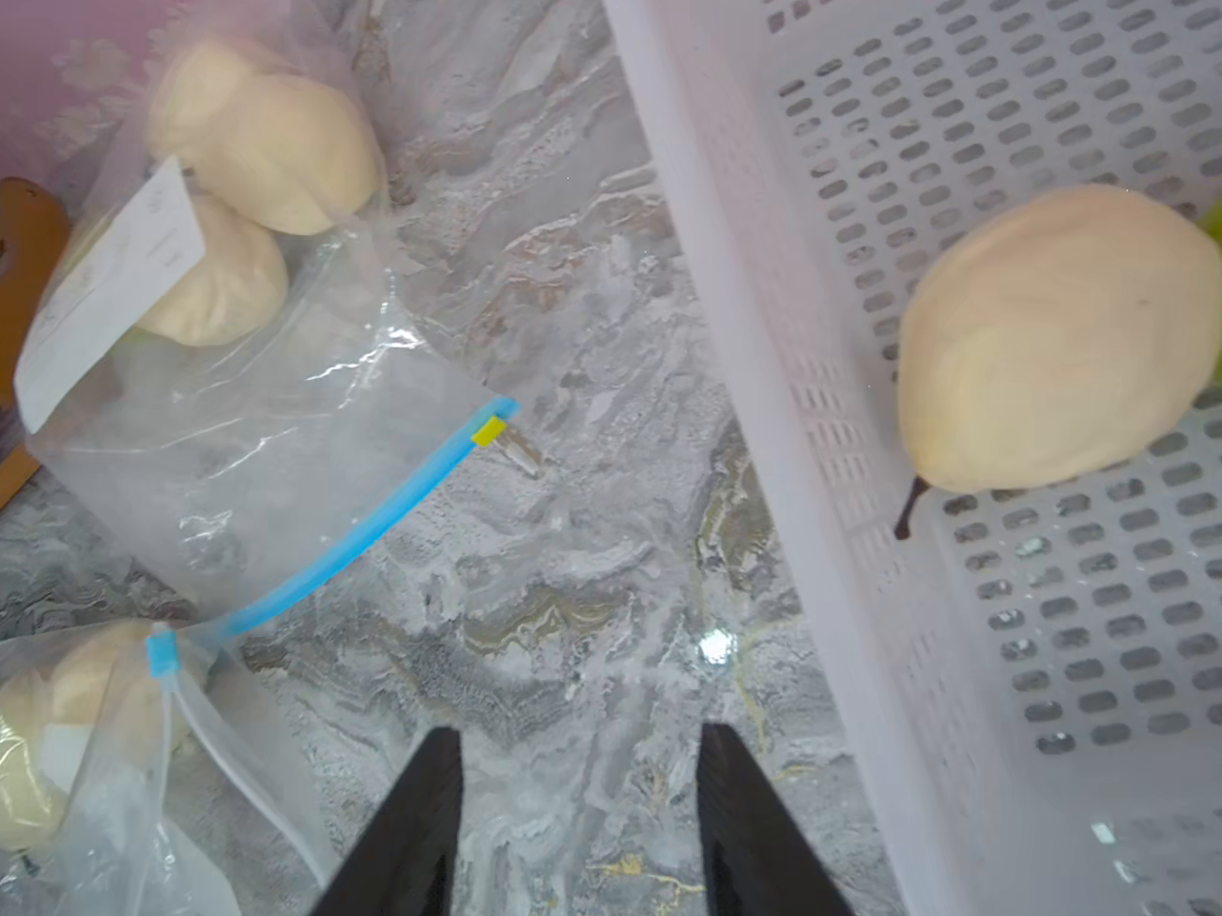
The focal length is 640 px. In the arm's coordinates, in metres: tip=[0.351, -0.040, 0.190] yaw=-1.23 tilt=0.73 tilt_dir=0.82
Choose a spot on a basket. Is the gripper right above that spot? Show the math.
Basket: at (727, 255)
Going straight down, the gripper lands at: (746, 611)
Offset right in the picture ≈ 0.014 m, after correcting for the viewing angle (in raw pixels, the point is left of the landing spot)
Offset up in the picture ≈ 0.098 m
Picture right, in the arm's axes = (cos(yaw), sin(yaw)) = (cos(-1.23), sin(-1.23)) = (0.334, -0.942)
Picture up, in the arm's axes = (-sin(yaw), cos(yaw)) = (0.942, 0.334)
Move = offset right · picture right + offset up · picture up = 0.014 · (0.334, -0.942) + 0.098 · (0.942, 0.334) = (0.097, 0.020) m
Target = tip + move = (0.351, -0.040) + (0.097, 0.020) = (0.448, -0.020) m
Distance to move = √(0.097² + 0.020²) = 0.099 m
Lined up (within 0.02 m)? 0.099 ≥ 0.02, so no
